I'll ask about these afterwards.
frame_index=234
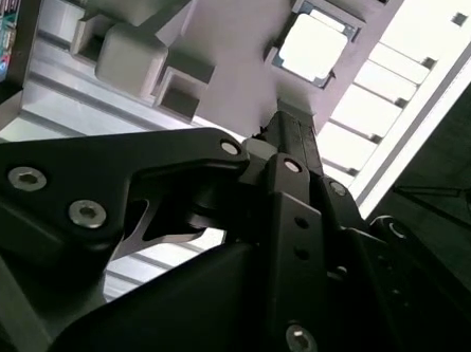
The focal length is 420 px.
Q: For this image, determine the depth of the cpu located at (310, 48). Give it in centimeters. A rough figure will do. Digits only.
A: 32
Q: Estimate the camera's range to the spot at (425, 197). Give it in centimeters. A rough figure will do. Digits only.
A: 137
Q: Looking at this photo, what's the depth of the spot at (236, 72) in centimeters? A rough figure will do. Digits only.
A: 35
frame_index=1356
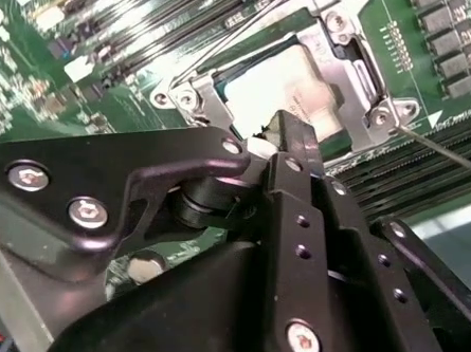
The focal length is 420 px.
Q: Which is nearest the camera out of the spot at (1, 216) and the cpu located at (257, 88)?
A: spot at (1, 216)
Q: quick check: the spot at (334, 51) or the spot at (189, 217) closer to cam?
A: spot at (189, 217)
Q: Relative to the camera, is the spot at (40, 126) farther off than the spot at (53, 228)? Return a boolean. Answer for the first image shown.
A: true
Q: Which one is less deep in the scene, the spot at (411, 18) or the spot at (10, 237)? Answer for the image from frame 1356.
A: spot at (10, 237)
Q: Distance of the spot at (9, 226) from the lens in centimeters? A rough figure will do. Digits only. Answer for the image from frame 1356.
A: 7
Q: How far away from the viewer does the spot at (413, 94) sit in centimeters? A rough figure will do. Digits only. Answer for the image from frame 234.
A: 35
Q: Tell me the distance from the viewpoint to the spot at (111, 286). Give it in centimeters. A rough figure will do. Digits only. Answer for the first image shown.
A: 50
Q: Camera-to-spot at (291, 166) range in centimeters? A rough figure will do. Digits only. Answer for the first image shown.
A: 13
